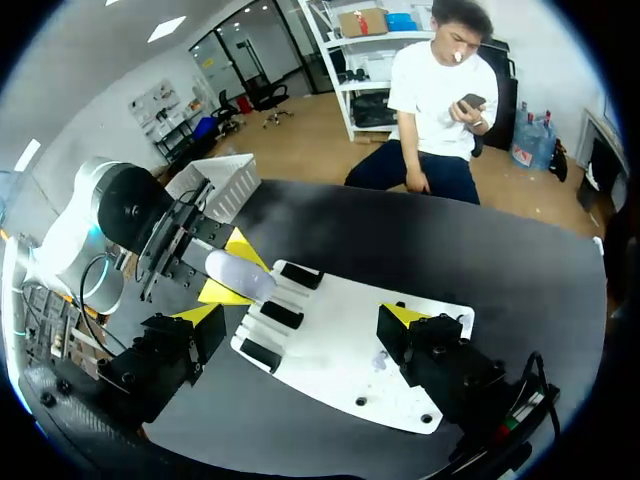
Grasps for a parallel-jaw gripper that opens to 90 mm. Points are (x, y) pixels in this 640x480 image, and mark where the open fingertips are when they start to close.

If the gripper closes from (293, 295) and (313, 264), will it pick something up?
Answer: Yes

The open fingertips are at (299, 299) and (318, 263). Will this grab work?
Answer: Yes

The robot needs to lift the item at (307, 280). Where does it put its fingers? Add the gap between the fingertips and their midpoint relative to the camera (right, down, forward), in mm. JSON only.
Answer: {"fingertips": [[298, 293], [311, 267]], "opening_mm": 42, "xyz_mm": [-4, 66, 291]}

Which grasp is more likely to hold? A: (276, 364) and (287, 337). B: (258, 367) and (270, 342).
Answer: B

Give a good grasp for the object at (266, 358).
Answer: [[260, 369], [274, 343]]

